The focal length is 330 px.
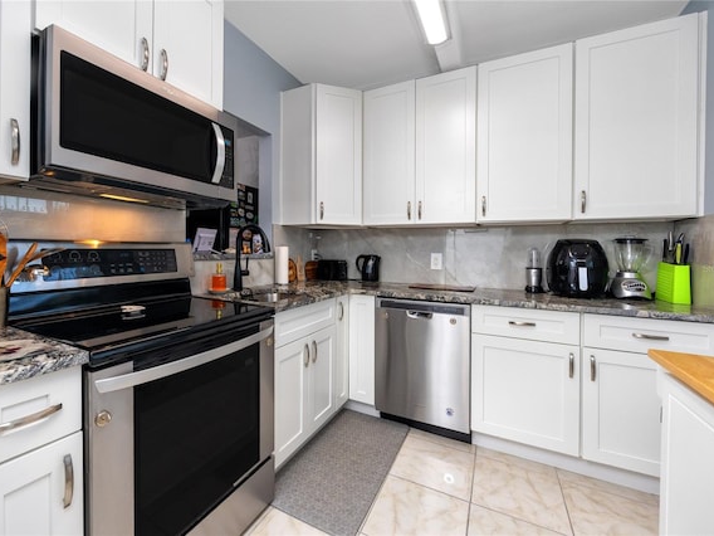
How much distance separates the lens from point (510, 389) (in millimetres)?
1890

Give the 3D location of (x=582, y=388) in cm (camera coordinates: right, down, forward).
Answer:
(116, 62, 173)

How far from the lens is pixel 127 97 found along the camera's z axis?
112 centimetres

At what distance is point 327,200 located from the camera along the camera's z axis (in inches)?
96.4

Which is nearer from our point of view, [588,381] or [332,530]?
[332,530]

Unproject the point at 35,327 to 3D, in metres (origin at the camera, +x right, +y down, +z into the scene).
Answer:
(-1.00, 0.19, 0.99)

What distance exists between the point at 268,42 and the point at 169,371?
6.99 ft

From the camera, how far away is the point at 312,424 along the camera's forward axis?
187cm

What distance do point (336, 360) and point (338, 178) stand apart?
1338 mm

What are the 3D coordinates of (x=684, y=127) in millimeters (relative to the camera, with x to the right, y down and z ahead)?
(1681, -720, 1751)

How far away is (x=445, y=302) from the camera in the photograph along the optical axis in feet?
6.59

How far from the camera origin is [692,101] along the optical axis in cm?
173

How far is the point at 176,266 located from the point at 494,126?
6.75ft

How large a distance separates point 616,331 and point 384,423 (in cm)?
144

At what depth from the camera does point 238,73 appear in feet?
6.70

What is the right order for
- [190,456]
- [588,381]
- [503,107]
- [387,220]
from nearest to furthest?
[190,456]
[588,381]
[503,107]
[387,220]

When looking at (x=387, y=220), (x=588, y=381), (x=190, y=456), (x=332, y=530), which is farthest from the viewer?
(x=387, y=220)

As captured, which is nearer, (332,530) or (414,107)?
(332,530)

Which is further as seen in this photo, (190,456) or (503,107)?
(503,107)

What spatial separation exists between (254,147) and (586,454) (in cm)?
307

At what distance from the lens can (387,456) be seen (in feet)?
6.13

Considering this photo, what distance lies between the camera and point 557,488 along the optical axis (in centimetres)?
166

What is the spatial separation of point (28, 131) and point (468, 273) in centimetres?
248
